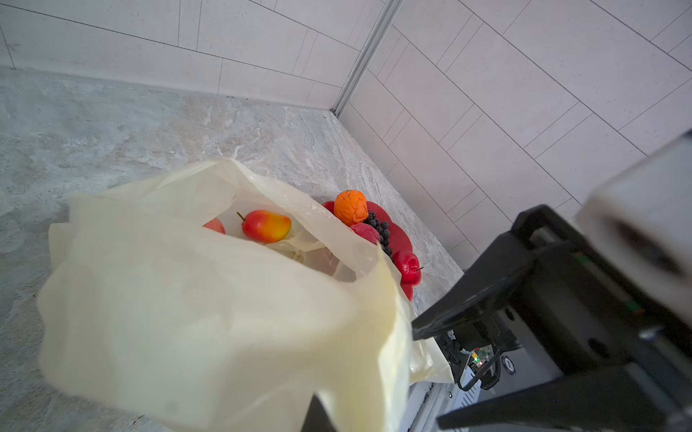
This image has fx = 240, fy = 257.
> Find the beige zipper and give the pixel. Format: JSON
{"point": null}
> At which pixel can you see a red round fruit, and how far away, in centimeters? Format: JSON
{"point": [408, 264], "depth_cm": 49}
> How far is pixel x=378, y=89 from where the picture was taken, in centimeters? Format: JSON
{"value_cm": 86}
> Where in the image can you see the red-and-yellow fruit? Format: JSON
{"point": [266, 226]}
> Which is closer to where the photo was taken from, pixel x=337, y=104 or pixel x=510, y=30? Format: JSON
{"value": "pixel x=510, y=30"}
